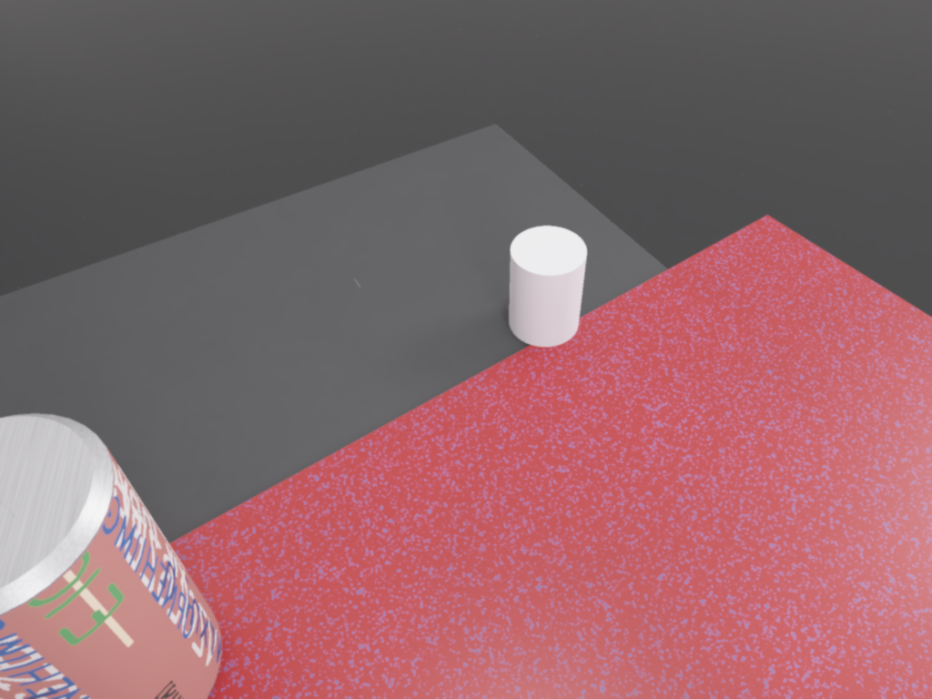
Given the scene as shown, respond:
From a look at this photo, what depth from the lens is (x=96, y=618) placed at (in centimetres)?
21.0

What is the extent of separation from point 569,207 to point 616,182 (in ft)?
5.517

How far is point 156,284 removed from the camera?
44.4cm

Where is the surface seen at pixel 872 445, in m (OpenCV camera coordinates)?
(0.188, 0.045, 0.353)

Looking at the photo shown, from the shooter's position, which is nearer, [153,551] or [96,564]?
[96,564]

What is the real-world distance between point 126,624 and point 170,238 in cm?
30.3

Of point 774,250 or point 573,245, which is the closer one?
point 573,245

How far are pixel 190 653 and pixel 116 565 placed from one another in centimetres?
6.8

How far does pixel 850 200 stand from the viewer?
2.004 metres

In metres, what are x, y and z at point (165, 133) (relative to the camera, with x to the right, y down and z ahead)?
(-0.916, -0.658, 2.319)

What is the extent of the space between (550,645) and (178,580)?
14.0 centimetres

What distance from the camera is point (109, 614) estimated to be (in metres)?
0.214

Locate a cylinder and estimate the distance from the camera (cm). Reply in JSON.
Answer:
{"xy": [546, 285], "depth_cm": 36.8}

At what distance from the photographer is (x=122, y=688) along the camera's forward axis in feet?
0.770

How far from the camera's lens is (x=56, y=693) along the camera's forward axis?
219mm

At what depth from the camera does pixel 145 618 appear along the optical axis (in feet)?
0.755

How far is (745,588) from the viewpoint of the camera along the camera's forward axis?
308 millimetres

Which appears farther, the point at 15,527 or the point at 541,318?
the point at 541,318
